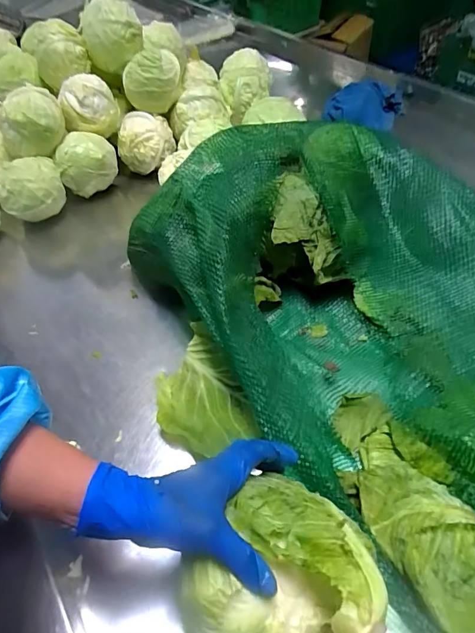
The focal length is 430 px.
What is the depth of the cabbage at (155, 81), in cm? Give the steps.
Opposite edges: (152, 47), (151, 113)
True size ≈ 15.2 cm
Size in the image = √((152 − 151)² + (113 − 47)²) = 66 px
Distance = focal length × true size ÷ size in the image = 430 × 15.2 ÷ 66 = 99.0 cm
